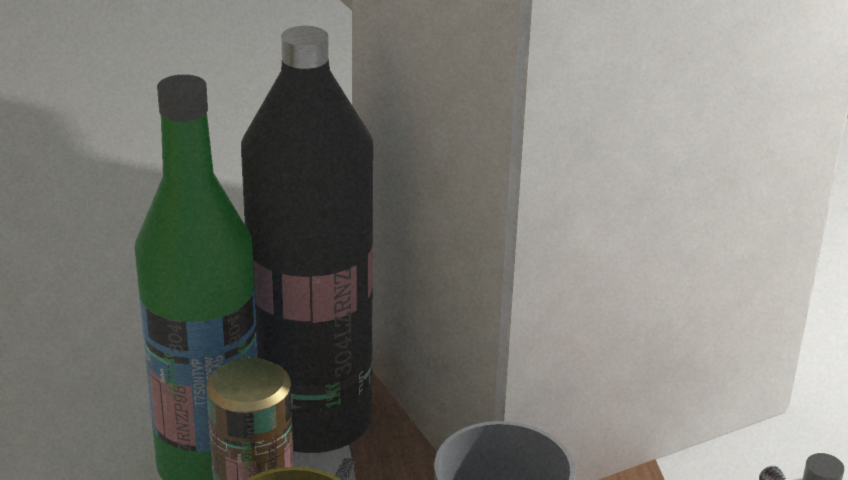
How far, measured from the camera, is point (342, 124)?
0.96 m

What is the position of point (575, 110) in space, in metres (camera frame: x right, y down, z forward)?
(0.089, -0.076, 0.877)

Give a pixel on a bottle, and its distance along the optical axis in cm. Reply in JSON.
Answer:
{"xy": [190, 283], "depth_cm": 94.5}

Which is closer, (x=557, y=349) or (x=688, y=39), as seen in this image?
(x=688, y=39)

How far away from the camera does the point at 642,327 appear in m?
1.00

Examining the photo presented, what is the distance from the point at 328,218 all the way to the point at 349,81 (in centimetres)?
62.6

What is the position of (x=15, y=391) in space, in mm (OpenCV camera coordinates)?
(-311, 115, 1134)

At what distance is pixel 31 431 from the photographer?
3.596ft

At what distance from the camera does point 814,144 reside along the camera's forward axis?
995 mm

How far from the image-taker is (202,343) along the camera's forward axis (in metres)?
0.97

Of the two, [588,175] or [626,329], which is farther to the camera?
[626,329]

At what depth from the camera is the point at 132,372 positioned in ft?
3.80

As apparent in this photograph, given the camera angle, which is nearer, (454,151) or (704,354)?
(454,151)

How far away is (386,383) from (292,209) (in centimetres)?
22.5

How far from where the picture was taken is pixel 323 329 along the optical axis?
1.02 meters

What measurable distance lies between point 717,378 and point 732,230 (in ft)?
0.42

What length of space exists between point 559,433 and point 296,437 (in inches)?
7.60

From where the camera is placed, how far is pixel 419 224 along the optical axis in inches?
40.00
